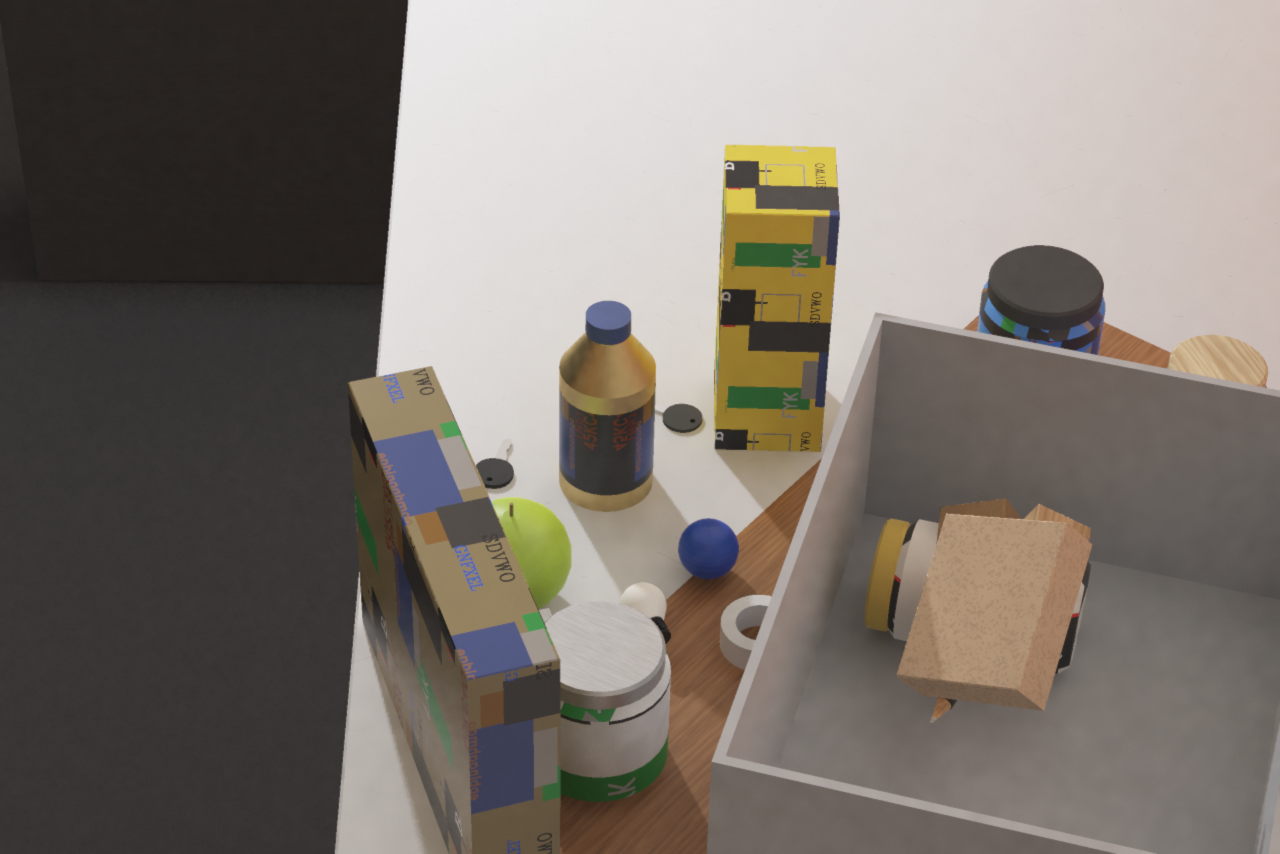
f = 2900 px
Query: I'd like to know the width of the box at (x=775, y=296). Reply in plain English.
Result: I'd say 0.07 metres.
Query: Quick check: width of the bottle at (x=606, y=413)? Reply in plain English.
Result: It's about 0.06 metres across.
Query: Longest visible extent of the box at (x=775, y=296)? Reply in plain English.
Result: It measures roughly 0.22 metres.
